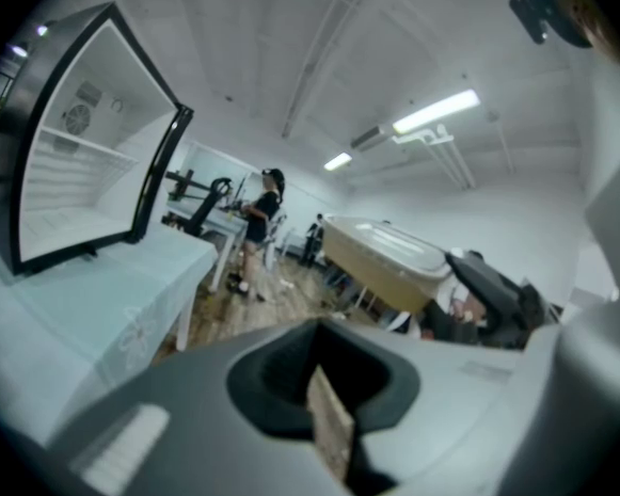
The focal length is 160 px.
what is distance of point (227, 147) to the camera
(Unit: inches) It's 147.5 in away.
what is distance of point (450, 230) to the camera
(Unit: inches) It's 84.1 in away.
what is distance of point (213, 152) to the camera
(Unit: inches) It's 147.7 in away.
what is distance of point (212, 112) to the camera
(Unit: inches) It's 126.1 in away.
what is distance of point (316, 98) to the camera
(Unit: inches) It's 90.5 in away.
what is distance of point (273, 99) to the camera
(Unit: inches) It's 105.6 in away.
